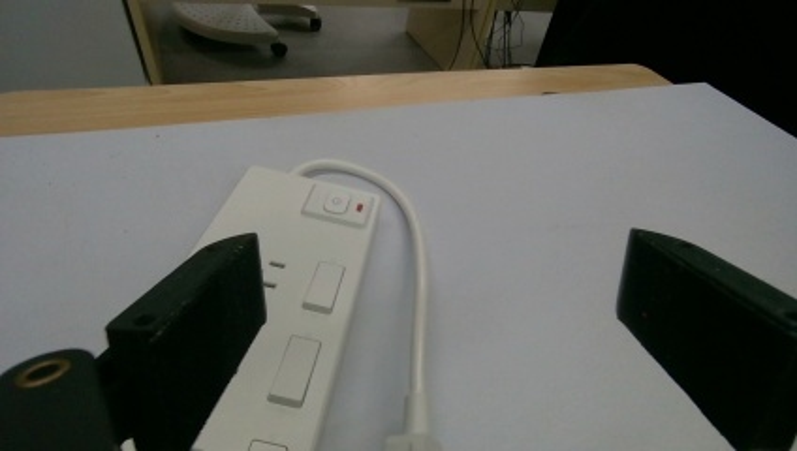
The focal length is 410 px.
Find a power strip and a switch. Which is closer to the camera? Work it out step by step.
Power strip: at (311, 217), depth ≈ 23.4 cm
Switch: at (292, 380), depth ≈ 16.8 cm
Compare the depths: 16.8 < 23.4
Answer: switch
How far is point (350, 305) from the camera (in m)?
0.20
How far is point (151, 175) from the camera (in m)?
0.27
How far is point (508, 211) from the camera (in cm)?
30.7
